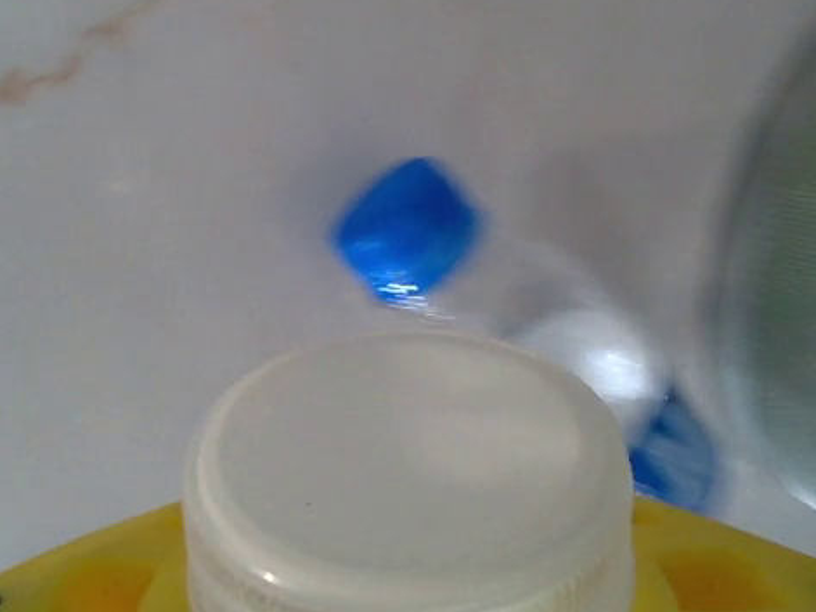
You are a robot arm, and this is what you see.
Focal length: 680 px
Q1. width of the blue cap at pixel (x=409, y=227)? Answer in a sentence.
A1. The real-world width of the blue cap at pixel (x=409, y=227) is close to 2.8 cm.

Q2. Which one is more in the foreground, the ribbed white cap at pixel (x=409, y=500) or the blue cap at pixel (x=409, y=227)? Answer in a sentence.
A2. Measured from the camera, the closer of the ribbed white cap at pixel (x=409, y=500) and the blue cap at pixel (x=409, y=227) is the ribbed white cap.

